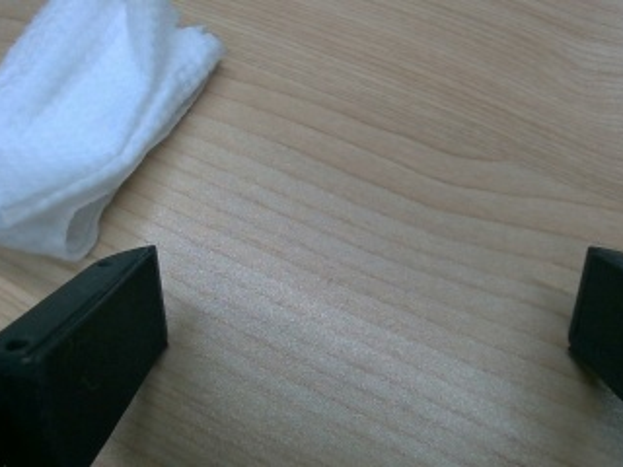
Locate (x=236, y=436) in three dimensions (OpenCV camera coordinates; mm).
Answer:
(-16, 44, 92)

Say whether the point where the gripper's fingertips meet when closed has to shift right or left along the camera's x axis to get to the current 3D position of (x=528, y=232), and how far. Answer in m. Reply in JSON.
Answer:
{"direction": "right", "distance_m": 0.042}

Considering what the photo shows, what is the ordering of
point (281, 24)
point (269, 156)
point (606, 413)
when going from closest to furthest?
point (606, 413) < point (269, 156) < point (281, 24)

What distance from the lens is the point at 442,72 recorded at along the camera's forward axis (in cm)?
13.0

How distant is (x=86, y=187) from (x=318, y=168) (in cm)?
5.8

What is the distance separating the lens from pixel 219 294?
10.4 cm

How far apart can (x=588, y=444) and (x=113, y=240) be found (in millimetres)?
121

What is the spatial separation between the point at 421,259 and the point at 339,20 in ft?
0.29

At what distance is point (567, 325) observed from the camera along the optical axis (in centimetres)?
9.7

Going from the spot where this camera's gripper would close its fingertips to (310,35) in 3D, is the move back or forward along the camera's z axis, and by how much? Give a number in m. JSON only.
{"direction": "forward", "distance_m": 0.028}

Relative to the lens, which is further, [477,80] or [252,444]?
[477,80]

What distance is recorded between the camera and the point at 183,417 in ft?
0.31

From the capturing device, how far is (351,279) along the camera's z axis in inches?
4.06

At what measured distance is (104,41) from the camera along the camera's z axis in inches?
4.96

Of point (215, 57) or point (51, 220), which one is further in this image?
point (215, 57)

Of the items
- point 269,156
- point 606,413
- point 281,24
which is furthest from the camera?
point 281,24

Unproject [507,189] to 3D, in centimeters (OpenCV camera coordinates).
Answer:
(5.3, -1.2, 11.1)

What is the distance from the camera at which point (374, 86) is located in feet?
0.42

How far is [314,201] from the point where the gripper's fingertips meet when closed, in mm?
19

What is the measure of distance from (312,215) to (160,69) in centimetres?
6.0

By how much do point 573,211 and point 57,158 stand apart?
0.13 meters

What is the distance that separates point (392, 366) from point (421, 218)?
38mm

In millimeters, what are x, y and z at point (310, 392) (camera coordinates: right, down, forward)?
(0, 35, 94)

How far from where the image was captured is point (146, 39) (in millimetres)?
121

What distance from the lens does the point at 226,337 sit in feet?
0.33

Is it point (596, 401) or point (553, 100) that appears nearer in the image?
point (596, 401)

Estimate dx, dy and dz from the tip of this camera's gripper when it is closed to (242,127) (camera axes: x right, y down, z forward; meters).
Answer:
(-0.033, -0.037, 0.013)
